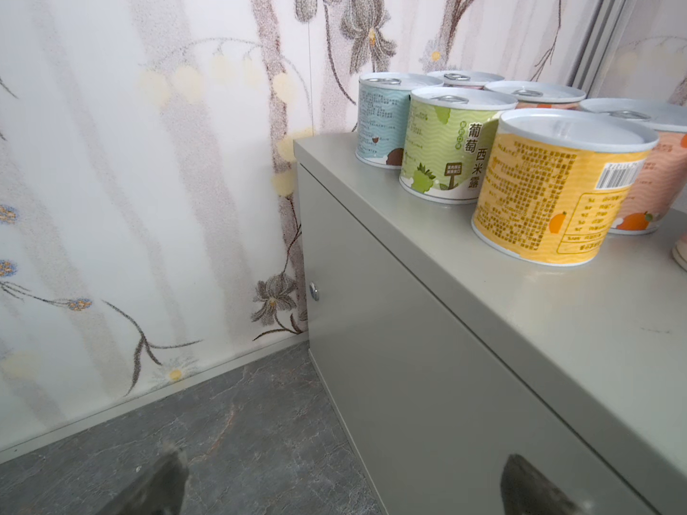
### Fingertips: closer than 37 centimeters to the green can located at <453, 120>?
yes

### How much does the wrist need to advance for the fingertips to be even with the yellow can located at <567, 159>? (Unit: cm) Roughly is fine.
10

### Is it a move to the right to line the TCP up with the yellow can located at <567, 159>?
yes

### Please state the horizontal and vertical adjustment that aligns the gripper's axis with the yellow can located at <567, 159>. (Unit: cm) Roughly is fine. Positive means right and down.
[11, -7]

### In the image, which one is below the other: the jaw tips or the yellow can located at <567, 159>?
the jaw tips

